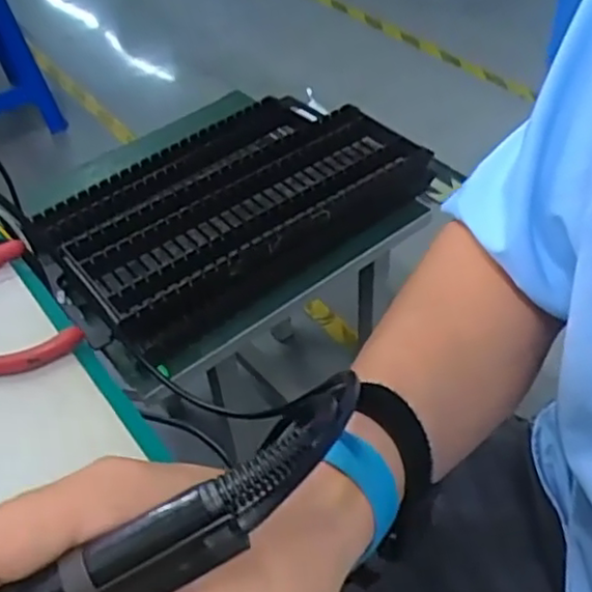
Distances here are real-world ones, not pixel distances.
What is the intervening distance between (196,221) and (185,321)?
0.117 m

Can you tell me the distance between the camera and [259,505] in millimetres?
197

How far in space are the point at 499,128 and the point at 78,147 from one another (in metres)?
1.103

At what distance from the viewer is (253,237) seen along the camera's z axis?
73.9cm

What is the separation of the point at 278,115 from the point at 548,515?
644mm

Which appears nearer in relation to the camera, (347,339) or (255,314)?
(255,314)

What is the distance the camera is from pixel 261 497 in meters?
0.198

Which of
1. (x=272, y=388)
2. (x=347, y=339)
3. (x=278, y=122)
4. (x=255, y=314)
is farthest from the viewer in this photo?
(x=347, y=339)

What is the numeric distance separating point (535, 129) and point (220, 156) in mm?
630

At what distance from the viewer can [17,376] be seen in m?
0.337

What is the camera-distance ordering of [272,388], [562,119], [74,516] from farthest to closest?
[272,388]
[562,119]
[74,516]

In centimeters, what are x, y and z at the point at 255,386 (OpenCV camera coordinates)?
(-6.5, 14.4, 111.8)

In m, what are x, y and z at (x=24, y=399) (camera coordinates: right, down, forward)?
(-0.129, 0.049, 0.329)

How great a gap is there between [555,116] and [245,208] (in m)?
0.503

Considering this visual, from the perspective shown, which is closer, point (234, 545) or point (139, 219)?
point (234, 545)

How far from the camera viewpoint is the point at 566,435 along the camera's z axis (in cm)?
35.4

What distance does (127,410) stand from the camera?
33.0cm

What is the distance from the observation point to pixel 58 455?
0.313 meters

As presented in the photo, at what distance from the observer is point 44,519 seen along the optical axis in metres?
0.188

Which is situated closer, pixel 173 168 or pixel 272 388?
pixel 173 168

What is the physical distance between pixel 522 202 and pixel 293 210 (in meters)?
0.447

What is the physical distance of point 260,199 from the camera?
0.787 meters

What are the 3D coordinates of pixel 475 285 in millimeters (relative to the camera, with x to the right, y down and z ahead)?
(90, -5, 350)
